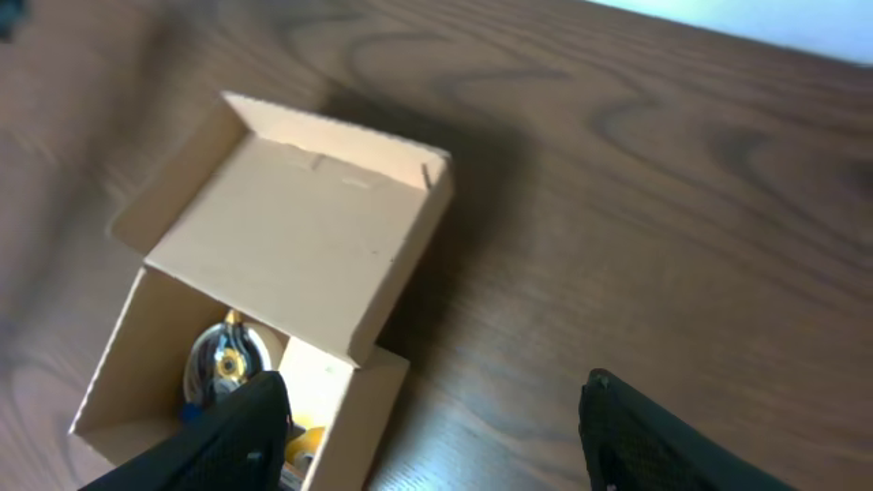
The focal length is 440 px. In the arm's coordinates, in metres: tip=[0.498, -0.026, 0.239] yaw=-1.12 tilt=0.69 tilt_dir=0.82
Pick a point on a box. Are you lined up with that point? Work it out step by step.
Box: at (277, 225)
Where the gripper would land if it went straight down: (529, 358)
Gap right in the image ~ -0.161 m
Gap up in the image ~ 0.089 m
Image right, in the arm's axes = (cos(yaw), sin(yaw)) = (cos(-1.12), sin(-1.12)) = (0.436, -0.900)
Image up, in the arm's axes = (-sin(yaw), cos(yaw)) = (0.900, 0.436)
Move = gap right * image right + gap up * image up = -0.161 * (0.436, -0.900) + 0.089 * (0.900, 0.436) = (0.010, 0.184) m
Target = tip + move = (0.498, -0.026) + (0.010, 0.184) = (0.508, 0.158) m
Length of the move = sqrt(0.010**2 + 0.184**2) = 0.184 m
Lined up (within 0.02 m)? 0.184 >= 0.02, so no
